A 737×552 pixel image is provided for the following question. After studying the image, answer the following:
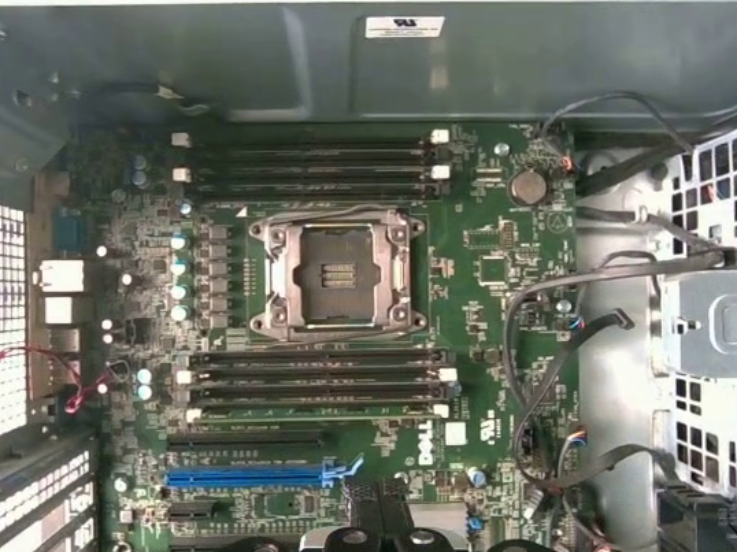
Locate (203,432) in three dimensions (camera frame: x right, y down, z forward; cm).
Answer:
(-9.7, 9.2, 31.0)

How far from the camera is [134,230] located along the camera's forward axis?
0.316m

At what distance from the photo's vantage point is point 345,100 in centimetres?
29.4

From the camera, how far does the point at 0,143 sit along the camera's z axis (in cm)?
22.9

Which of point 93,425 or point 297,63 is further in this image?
point 93,425

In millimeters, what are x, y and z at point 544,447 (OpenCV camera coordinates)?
(103, 100, 314)

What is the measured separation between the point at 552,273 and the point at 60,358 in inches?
11.40

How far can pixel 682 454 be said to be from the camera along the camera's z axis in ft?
1.064

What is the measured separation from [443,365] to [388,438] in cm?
5.5

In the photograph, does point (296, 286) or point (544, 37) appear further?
point (296, 286)

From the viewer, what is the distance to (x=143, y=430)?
1.022 ft

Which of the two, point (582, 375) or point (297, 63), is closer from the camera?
point (297, 63)

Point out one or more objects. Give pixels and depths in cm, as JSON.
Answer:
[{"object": "green motherboard", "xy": [489, 251], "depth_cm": 32.6}]

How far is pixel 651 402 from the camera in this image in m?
0.342

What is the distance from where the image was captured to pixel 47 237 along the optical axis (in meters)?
0.295

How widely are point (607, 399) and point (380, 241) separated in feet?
0.577

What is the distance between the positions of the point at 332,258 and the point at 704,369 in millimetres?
195

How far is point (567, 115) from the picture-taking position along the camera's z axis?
31.9 centimetres
